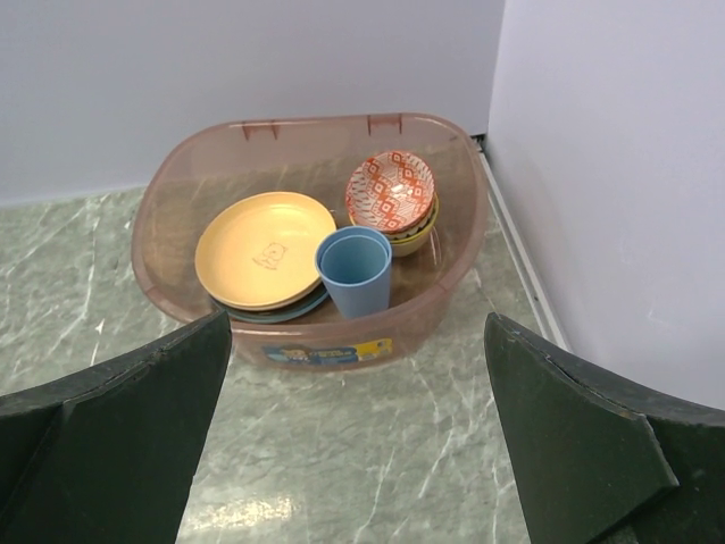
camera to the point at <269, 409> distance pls 54.6 cm
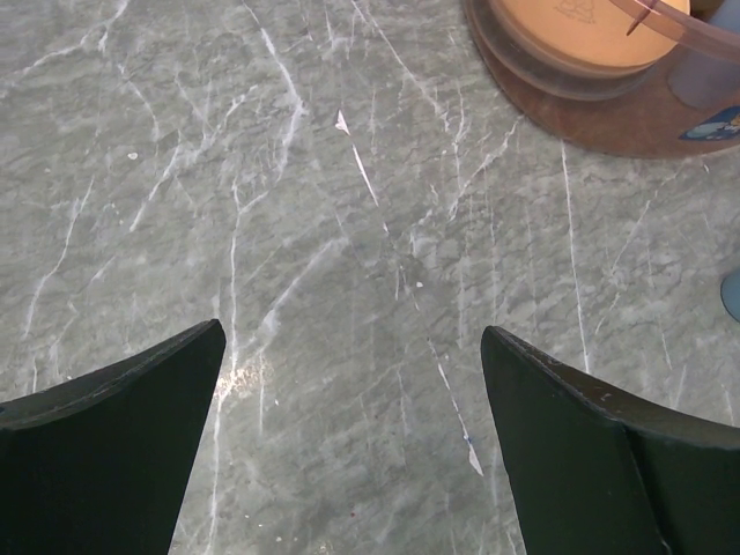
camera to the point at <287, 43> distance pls 42.4 cm
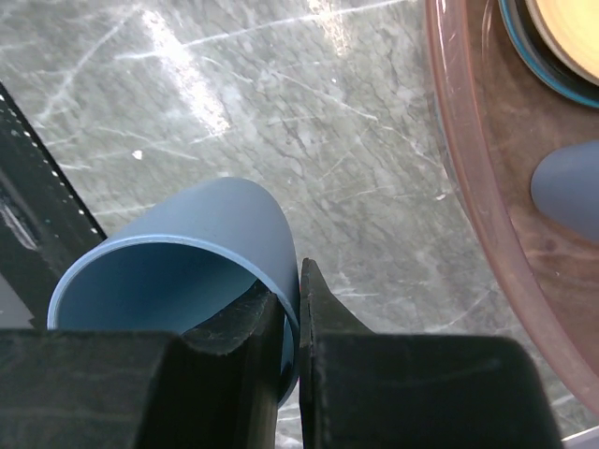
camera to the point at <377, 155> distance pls 30.2 cm
